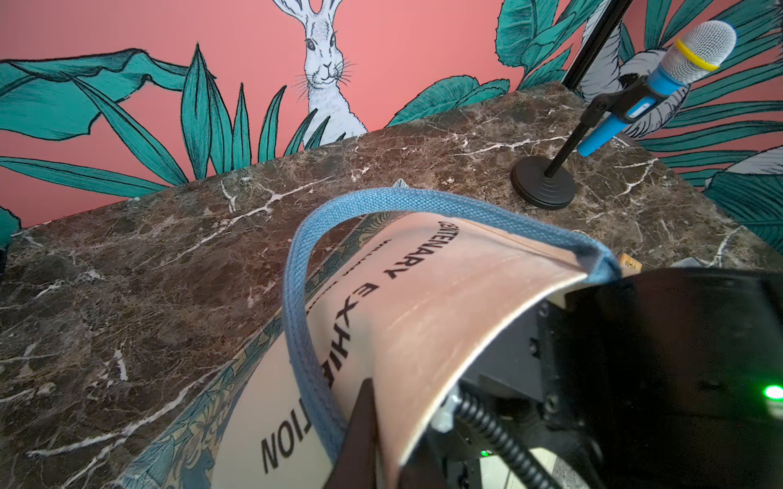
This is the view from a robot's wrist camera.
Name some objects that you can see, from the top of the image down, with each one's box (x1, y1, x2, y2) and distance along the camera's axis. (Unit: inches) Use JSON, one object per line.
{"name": "blue microphone", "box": [577, 20, 736, 156], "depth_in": 11.6}
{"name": "black microphone stand", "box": [511, 75, 668, 210], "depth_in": 19.5}

